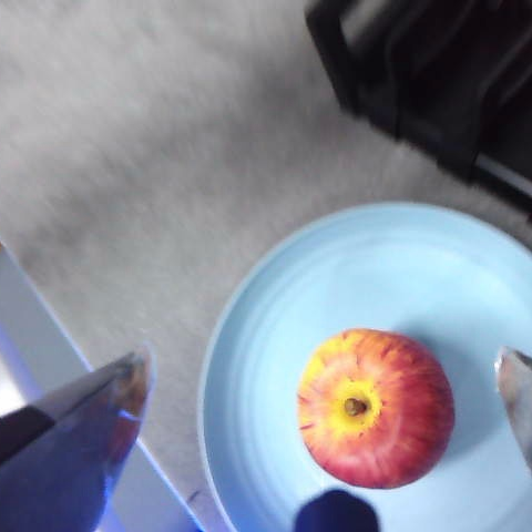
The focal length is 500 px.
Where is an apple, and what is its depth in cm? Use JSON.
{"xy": [376, 407], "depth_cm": 20.1}
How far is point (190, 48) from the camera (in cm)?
40.1
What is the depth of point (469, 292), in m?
0.269
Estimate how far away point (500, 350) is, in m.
0.257
